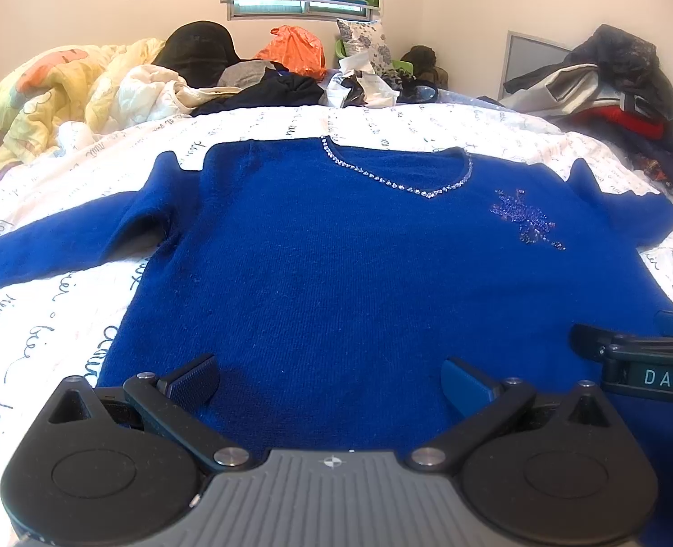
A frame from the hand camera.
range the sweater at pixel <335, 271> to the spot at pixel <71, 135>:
23.5in
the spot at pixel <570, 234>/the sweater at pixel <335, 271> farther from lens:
the spot at pixel <570, 234>
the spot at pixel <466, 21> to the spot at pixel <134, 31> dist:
93.3in
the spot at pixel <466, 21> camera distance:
77.3in
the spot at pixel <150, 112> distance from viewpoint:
23.3in
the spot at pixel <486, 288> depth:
7.5in
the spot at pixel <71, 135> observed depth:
17.1in
